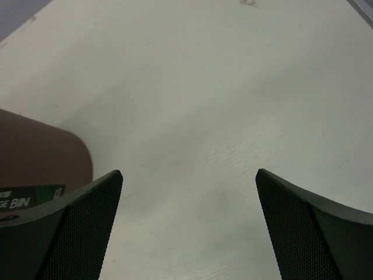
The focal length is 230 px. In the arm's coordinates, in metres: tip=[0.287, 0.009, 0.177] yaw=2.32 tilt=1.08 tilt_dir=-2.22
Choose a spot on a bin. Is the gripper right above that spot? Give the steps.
Bin: pixel (41, 152)
Where the gripper would land: (228, 178)
Offset right in the picture: about -0.209 m
Offset up in the picture: about 0.031 m
Picture right, in the arm's axes = (cos(yaw), sin(yaw)) = (cos(2.32), sin(2.32)) = (-0.681, 0.732)
Picture up, in the arm's axes = (-sin(yaw), cos(yaw)) = (-0.732, -0.681)
Move = offset right * picture right + offset up * picture up = -0.209 * (-0.681, 0.732) + 0.031 * (-0.732, -0.681) = (0.120, -0.174) m
Goal = tip + move = (0.287, 0.009) + (0.120, -0.174) = (0.407, -0.165) m
Distance to move = sqrt(0.120^2 + (-0.174)^2) = 0.211 m
Lined up (within 0.02 m)? 0.211 >= 0.02, so no
